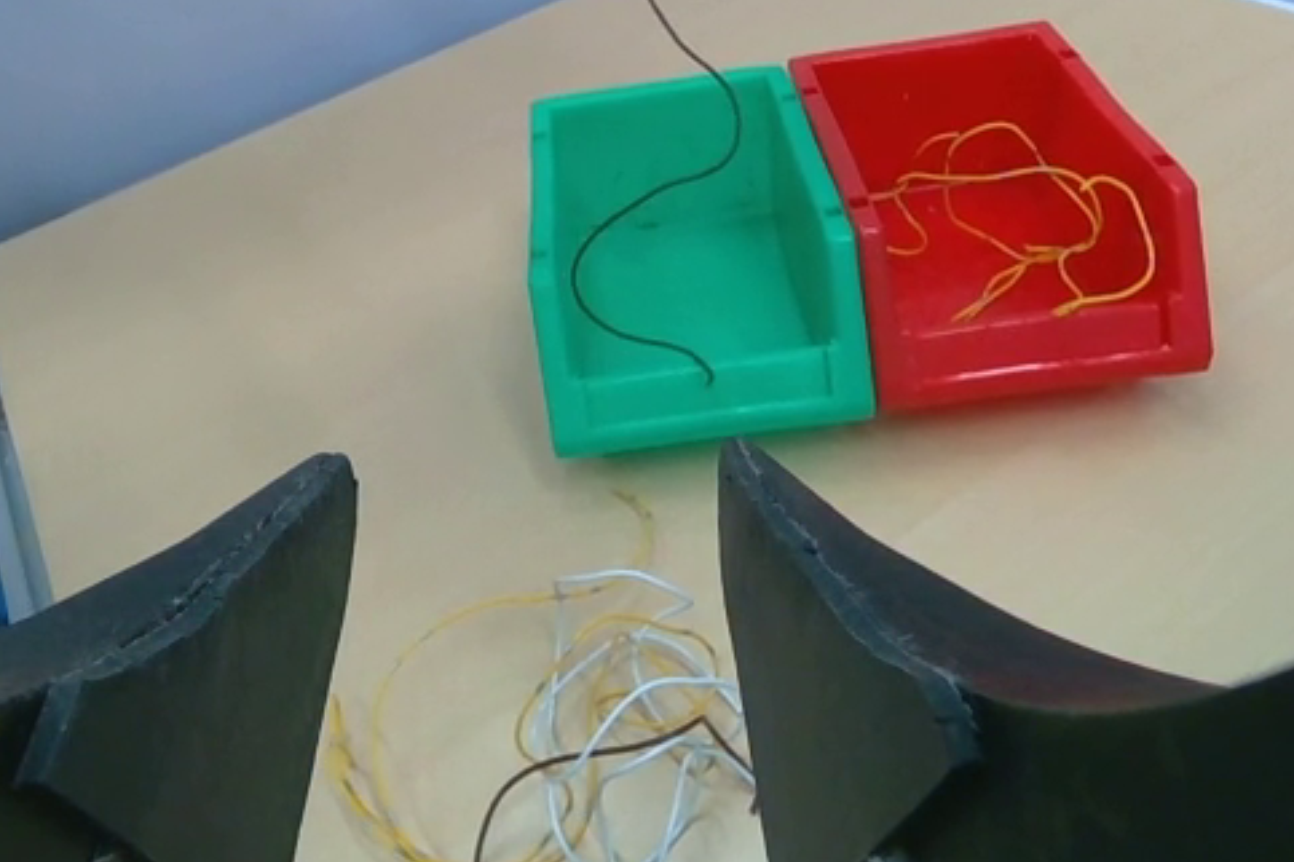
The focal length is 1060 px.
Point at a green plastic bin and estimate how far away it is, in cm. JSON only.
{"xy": [735, 269], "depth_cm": 49.9}
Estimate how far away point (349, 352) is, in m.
0.511
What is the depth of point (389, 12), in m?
0.762
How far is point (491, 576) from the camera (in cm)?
39.5
